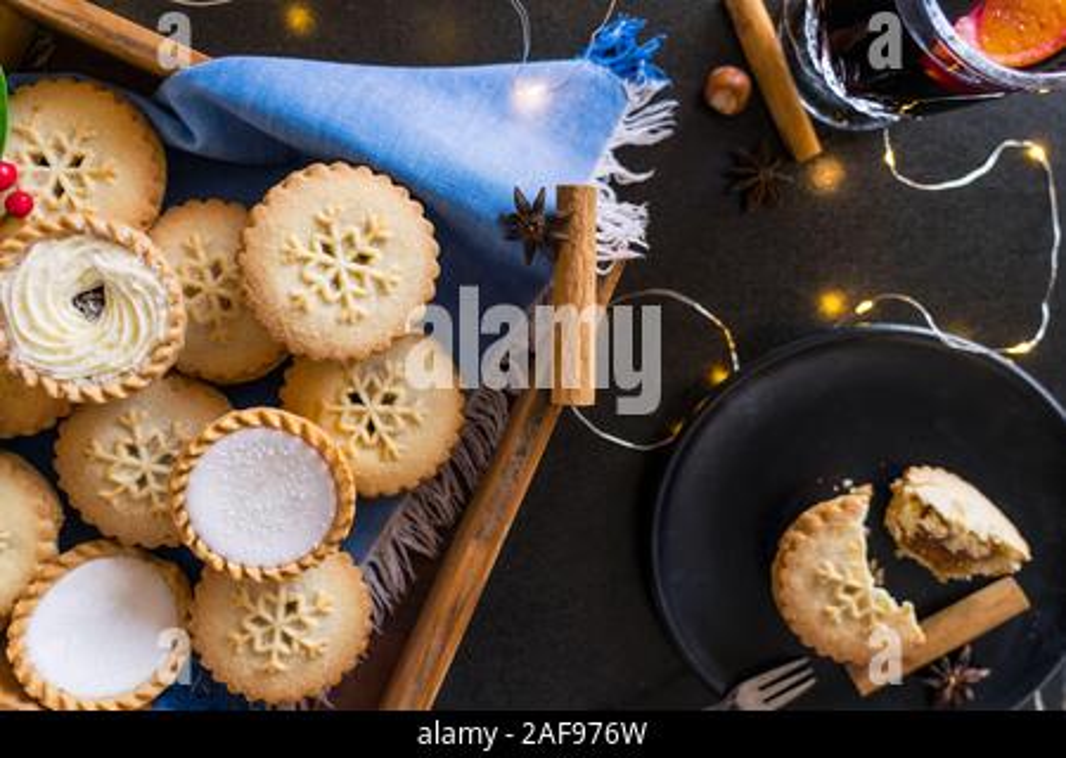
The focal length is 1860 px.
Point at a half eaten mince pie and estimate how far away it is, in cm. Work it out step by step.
Position in the image: (837, 583)
Endpoints: (808, 510), (868, 662)
Span in the image = sqrt((868 - 808)**2 + (662 - 510)**2) = 163 px
True span ~ 6.3 cm
Distance from the camera = focal length * true span / span in the image = 1860 * 6.3 / 163 = 71.9 cm
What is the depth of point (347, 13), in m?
0.73
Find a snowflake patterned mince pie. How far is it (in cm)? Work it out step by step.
Position in the image: (339, 261)
Endpoints: (278, 339), (399, 188)
Span in the image = sqrt((399 - 278)**2 + (339 - 188)**2) = 193 px
True span ~ 6.9 cm
Distance from the camera = focal length * true span / span in the image = 1860 * 6.9 / 193 = 66.5 cm
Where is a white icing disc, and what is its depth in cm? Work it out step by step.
Position in the image: (103, 628)
Endpoints: (36, 671), (169, 586)
Span in the image = sqrt((169 - 36)**2 + (671 - 586)**2) = 158 px
True span ~ 5.7 cm
Distance from the camera = focal length * true span / span in the image = 1860 * 5.7 / 158 = 67.1 cm
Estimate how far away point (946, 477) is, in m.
0.73
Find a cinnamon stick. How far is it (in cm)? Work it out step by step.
Position in the image: (576, 299)
Endpoints: (574, 403), (579, 185)
Span in the image = sqrt((579 - 574)**2 + (403 - 185)**2) = 218 px
True span ~ 7.7 cm
Distance from the camera = focal length * true span / span in the image = 1860 * 7.7 / 218 = 65.7 cm
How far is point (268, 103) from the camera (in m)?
0.67
